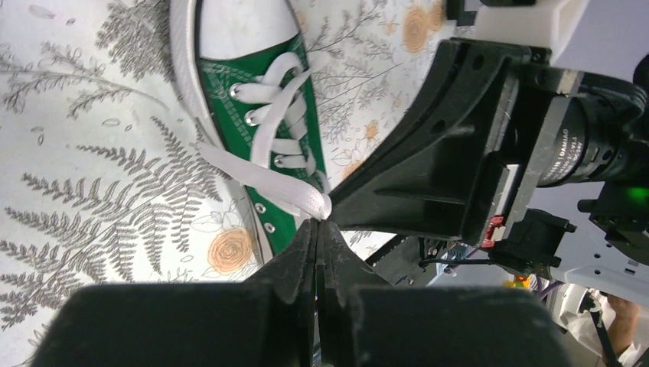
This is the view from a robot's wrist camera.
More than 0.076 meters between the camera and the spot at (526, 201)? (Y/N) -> Y
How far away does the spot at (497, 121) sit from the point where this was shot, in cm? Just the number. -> 15.3
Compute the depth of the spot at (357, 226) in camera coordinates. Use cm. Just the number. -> 18.5
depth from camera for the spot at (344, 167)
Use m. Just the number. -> 0.333
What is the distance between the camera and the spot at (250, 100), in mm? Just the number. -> 194
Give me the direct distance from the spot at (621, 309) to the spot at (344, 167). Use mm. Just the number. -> 1448
